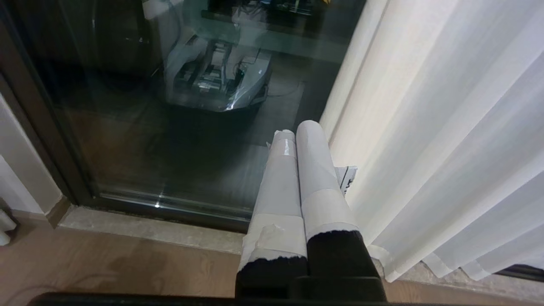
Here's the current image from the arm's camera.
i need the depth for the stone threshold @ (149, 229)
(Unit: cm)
99.6 centimetres
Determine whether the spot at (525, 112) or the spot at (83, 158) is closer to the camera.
the spot at (525, 112)
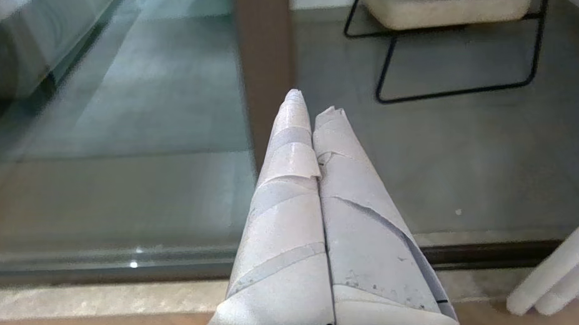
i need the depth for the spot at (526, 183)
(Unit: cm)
130.3 centimetres
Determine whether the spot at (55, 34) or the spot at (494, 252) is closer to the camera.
the spot at (55, 34)
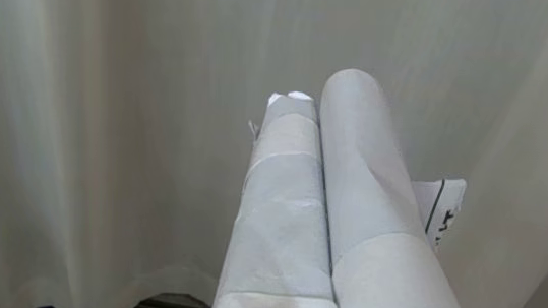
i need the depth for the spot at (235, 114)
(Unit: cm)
71.0 centimetres
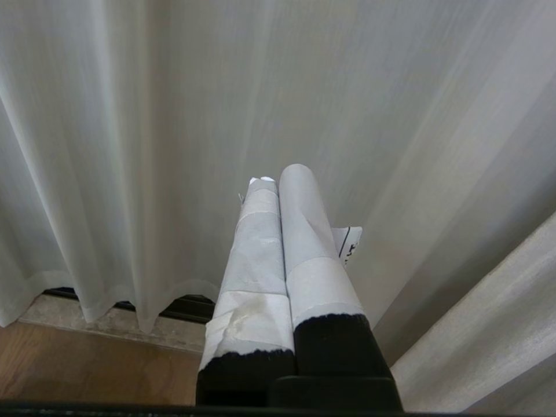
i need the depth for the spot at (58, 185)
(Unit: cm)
60.3 centimetres
